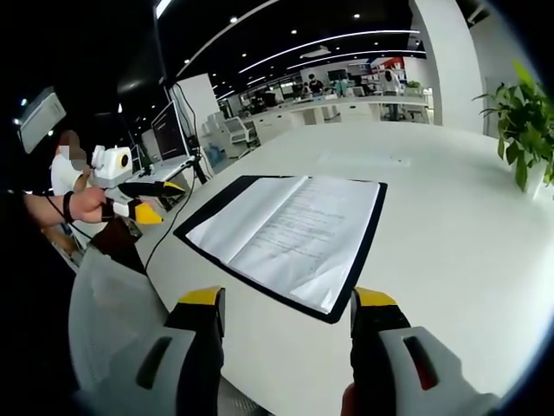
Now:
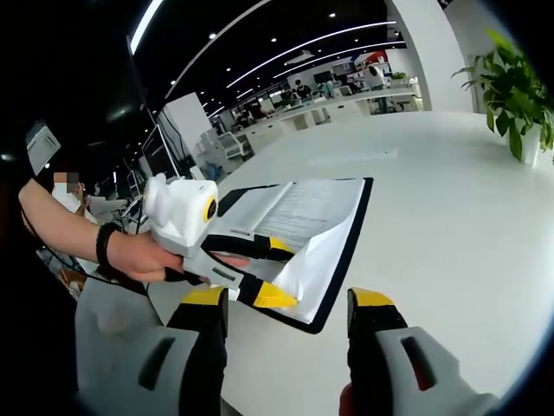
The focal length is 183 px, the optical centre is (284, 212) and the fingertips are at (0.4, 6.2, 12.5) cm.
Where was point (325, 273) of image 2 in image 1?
[342, 267]
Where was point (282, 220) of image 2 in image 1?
[300, 212]
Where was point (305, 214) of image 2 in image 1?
[322, 209]
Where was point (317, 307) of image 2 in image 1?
[334, 299]
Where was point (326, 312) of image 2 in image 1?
[343, 305]
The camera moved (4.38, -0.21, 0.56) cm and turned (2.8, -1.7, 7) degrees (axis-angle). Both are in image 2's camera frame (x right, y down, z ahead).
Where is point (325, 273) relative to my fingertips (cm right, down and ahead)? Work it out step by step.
Match in image 1: (342, 267)
Lens distortion: too large to triangulate
Depth by eye: about 21.4 cm
Right of the camera: about 5.1 cm
Down from the camera: about 7.6 cm
Offset = (right, down, depth) - fingertips = (5.1, 7.6, 21.4) - (0.4, 6.2, 12.5) = (4.7, 1.4, 8.9) cm
Would the fingertips close on that exact spot? no
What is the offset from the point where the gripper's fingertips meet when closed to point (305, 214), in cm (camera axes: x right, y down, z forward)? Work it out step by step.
Match in image 1: (322, 209)
Lens distortion: small
With the camera's turn undone = (322, 209) rotated by (-2.8, 1.7, -7) degrees = (328, 213)
Shift in x = 328 - 305 = 23 px
Pixels from centre = 328 - 284 = 44 px
Depth = (focal length * move right - pixels from centre * move ahead) / shift = (183 * 4.38 - 44 * 0.56) / 23 = (801.54 - 24.64) / 23 = 776.9 / 23 = 33.8 cm
Right of the camera = (x - centre x) * depth / focal length = (305 - 284) * 33.8 / 183 = 3.9 cm
Down from the camera = (y - centre y) * depth / focal length = (214 - 212) * 33.8 / 183 = 0.4 cm
Offset = (right, down, depth) - fingertips = (3.9, 0.4, 33.8) - (0.4, 6.2, 12.5) = (3.5, -5.8, 21.3) cm
Would the fingertips close on that exact spot? no
